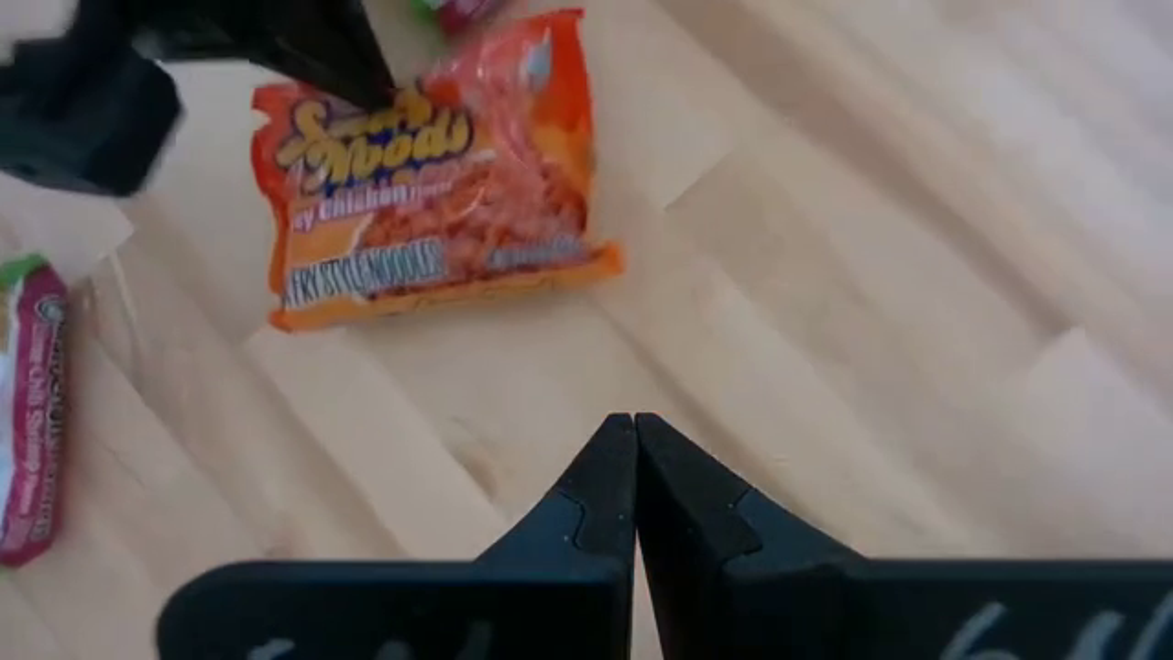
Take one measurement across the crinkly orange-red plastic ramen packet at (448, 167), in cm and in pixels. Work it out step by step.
True size ≈ 13.3 cm
Opposite edges: (270, 198), (593, 143)
Apparent size = √((593 - 270)² + (198 - 143)²) = 328 px
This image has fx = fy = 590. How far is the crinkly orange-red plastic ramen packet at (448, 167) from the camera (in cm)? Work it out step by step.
Depth = focal length × true size / apparent size = 590 × 13.3 / 328 = 23.9 cm
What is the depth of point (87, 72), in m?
0.141
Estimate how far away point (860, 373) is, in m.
0.248
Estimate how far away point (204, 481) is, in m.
0.263
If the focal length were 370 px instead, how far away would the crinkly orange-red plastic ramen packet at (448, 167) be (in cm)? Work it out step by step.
Depth = focal length × true size / apparent size = 370 × 13.3 / 328 = 15.0 cm
